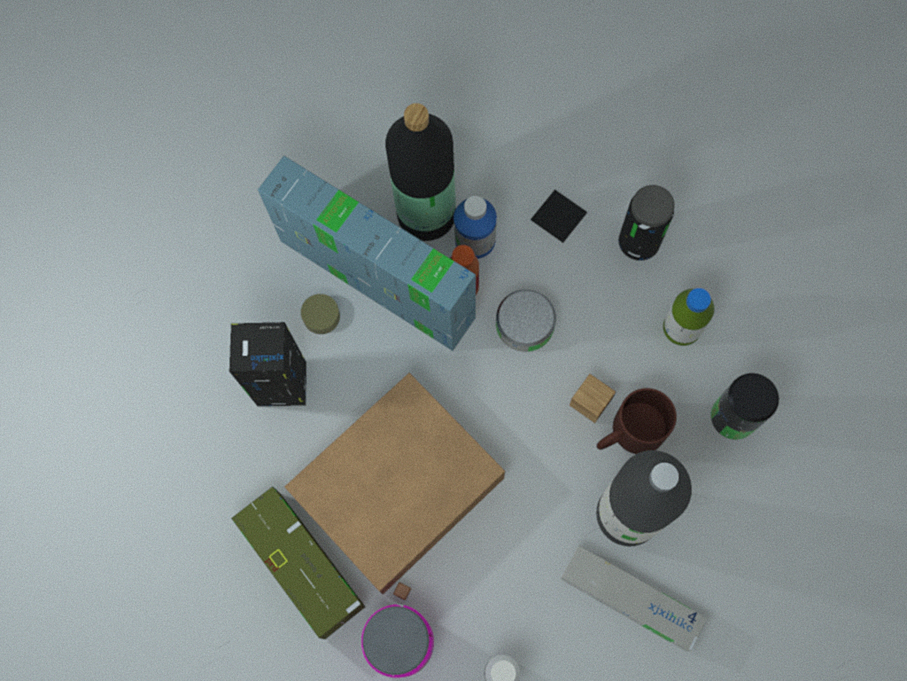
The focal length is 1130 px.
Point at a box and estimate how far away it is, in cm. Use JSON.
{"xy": [267, 363], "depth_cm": 141.6}
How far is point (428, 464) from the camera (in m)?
1.510
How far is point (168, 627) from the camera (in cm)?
151.8
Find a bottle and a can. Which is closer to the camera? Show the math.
Bottle: at (422, 173), depth ≈ 144.3 cm
Can: at (525, 320), depth ≈ 159.3 cm
Compare the depths: 144.3 < 159.3
Closer: bottle
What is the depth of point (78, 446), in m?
1.589
